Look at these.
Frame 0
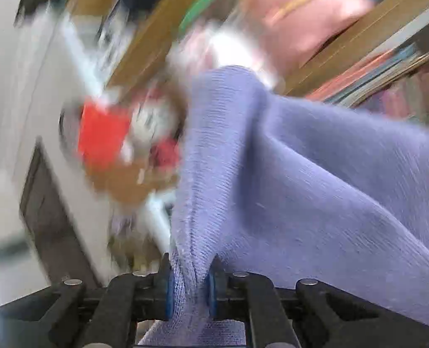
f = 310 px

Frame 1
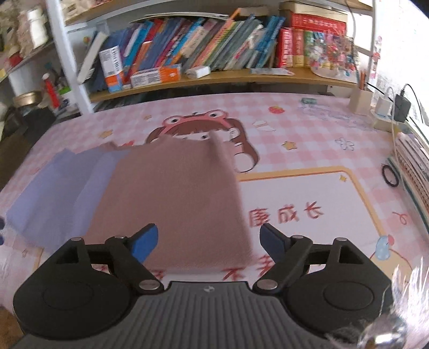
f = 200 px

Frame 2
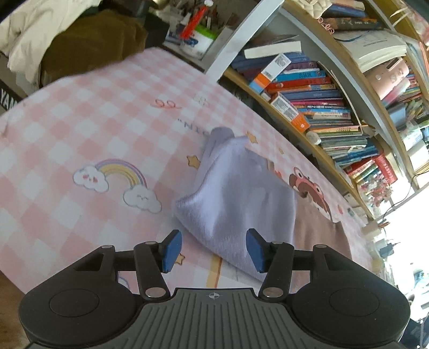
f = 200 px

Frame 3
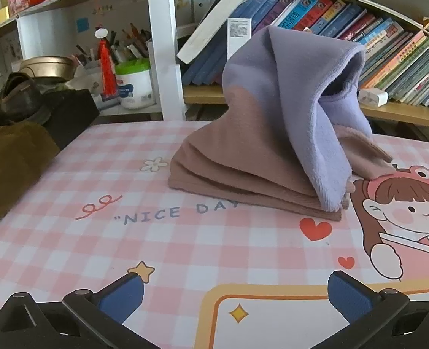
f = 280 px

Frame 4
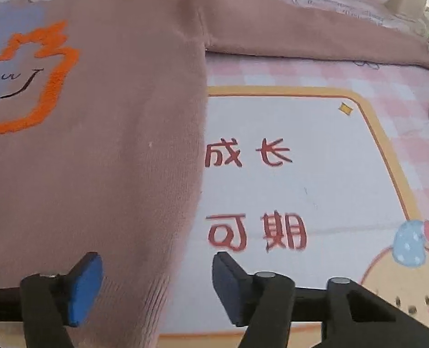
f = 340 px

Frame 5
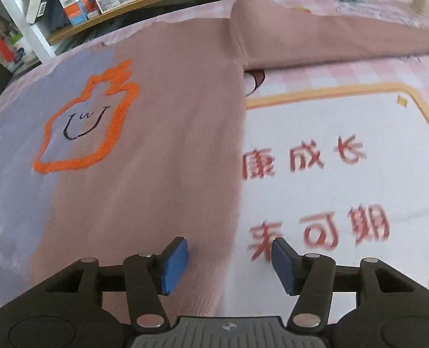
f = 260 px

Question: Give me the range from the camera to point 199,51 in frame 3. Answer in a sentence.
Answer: The distance from the camera to point 199,51 in frame 3 is 0.445 m.

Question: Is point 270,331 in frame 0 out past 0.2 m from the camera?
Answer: no

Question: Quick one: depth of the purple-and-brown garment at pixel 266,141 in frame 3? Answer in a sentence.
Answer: The depth of the purple-and-brown garment at pixel 266,141 in frame 3 is 0.265 m.

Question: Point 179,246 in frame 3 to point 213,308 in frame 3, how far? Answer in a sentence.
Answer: Measured in 3D, the distance from point 179,246 in frame 3 to point 213,308 in frame 3 is 0.077 m.

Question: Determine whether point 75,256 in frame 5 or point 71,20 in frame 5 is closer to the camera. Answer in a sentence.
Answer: Looking at point 75,256 in frame 5 and point 71,20 in frame 5, what sits nearer the lens is point 75,256 in frame 5.

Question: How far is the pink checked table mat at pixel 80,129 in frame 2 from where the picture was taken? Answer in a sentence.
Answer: Looking through the camera, the pink checked table mat at pixel 80,129 in frame 2 is about 0.203 m away.

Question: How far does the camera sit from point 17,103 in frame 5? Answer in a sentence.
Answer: Point 17,103 in frame 5 lies at roughly 0.431 m from the camera.

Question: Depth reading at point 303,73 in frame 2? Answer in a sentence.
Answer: Point 303,73 in frame 2 has a depth from the camera of 0.510 m.

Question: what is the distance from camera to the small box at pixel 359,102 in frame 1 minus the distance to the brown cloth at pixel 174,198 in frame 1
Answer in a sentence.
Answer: From the camera, the small box at pixel 359,102 in frame 1 is more distant than the brown cloth at pixel 174,198 in frame 1 by 0.122 m.

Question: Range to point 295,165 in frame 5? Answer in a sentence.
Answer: Measured from the camera, point 295,165 in frame 5 is 0.196 m away.

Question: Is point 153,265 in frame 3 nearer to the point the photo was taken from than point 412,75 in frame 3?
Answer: yes

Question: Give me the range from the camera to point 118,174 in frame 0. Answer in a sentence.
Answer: Looking through the camera, point 118,174 in frame 0 is about 0.682 m away.

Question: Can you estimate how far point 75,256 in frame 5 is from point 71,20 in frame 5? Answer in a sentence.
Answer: A straight line from point 71,20 in frame 5 to point 75,256 in frame 5 would be 0.554 m long.

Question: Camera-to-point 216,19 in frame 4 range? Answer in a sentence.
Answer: In camera coordinates, point 216,19 in frame 4 has a depth of 0.340 m.

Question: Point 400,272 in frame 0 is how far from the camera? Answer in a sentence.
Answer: From where the picture was taken, point 400,272 in frame 0 is about 0.115 m away.

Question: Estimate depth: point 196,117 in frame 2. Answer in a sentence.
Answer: Along the camera's viewing axis, point 196,117 in frame 2 is 0.358 m out.

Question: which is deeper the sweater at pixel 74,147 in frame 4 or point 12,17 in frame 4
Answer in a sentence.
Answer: Of the sweater at pixel 74,147 in frame 4 and point 12,17 in frame 4, the camera is farther from point 12,17 in frame 4.

